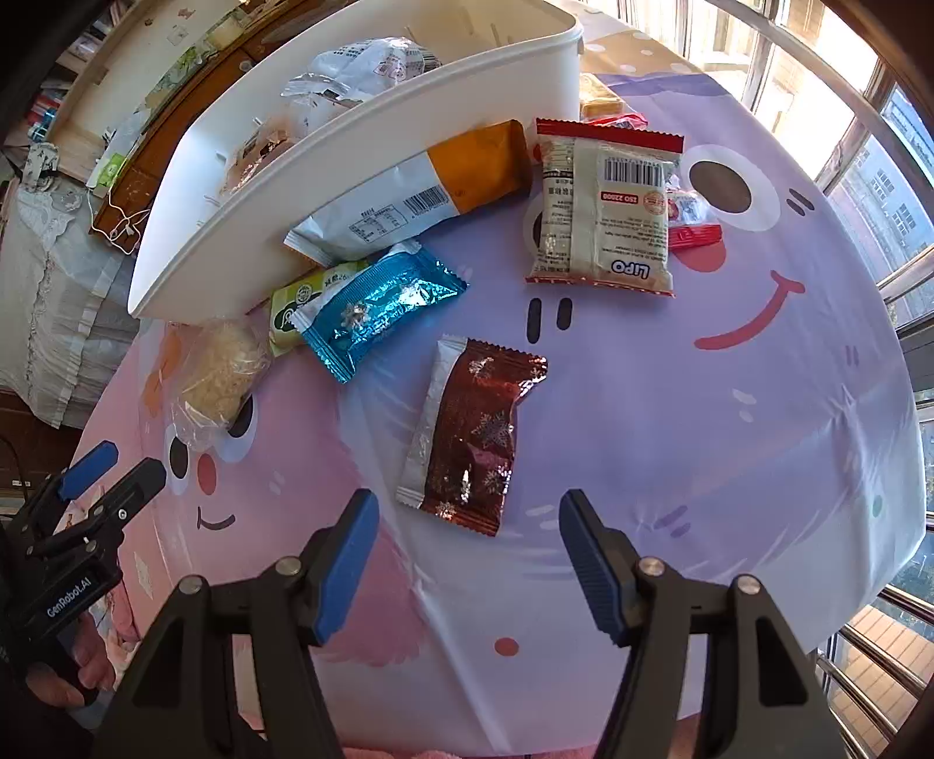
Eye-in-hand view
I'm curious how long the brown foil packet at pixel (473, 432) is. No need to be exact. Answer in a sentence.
End to end, the brown foil packet at pixel (473, 432) spans about 8 cm.

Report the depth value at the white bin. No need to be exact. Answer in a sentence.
Along the camera's viewing axis, the white bin is 14 cm out.

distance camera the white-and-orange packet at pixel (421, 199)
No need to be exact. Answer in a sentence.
The distance between the lens and the white-and-orange packet at pixel (421, 199) is 15 cm.

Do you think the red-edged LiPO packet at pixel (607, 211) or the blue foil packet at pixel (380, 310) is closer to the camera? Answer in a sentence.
Of the two, the red-edged LiPO packet at pixel (607, 211) and the blue foil packet at pixel (380, 310), the one nearest the camera is the red-edged LiPO packet.

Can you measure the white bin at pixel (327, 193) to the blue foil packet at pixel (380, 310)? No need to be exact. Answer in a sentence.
In the real scene, the white bin and the blue foil packet at pixel (380, 310) are separated by 7 cm, point to point.

